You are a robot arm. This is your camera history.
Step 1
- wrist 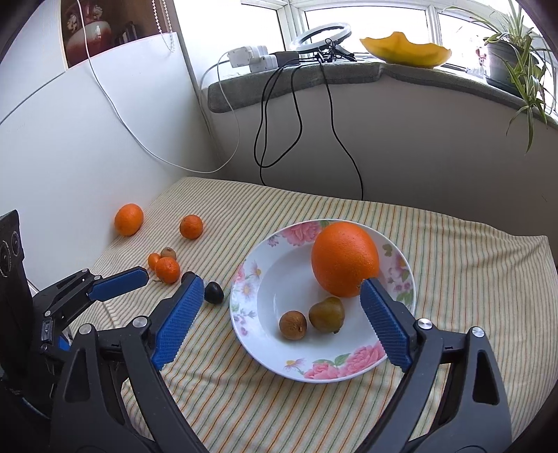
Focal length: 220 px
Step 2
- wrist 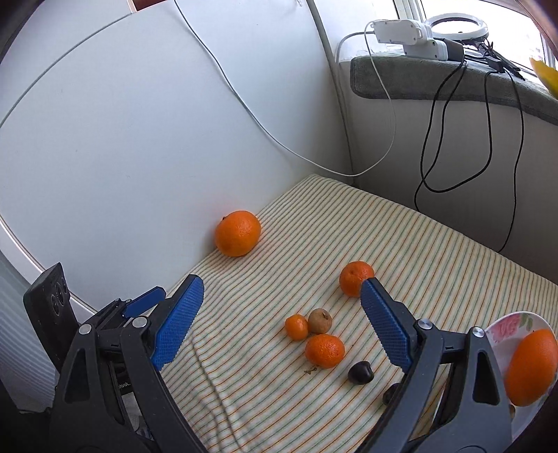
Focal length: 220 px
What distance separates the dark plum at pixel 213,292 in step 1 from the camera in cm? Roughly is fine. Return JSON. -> {"value_cm": 22}
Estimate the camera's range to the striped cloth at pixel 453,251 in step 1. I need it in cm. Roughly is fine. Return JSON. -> {"value_cm": 20}
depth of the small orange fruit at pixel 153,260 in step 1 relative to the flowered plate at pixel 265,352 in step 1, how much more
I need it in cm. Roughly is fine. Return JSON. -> {"value_cm": 12}
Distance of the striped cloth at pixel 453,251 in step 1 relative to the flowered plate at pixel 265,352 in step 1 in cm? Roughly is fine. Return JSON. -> {"value_cm": 24}
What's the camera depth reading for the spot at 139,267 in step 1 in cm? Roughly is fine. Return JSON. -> {"value_cm": 15}
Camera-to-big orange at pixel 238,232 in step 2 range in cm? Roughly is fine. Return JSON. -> {"value_cm": 29}
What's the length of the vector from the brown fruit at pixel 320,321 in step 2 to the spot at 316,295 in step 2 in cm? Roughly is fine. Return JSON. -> {"value_cm": 4}
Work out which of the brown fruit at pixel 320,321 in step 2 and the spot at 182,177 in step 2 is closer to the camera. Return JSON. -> {"value": "brown fruit at pixel 320,321 in step 2"}
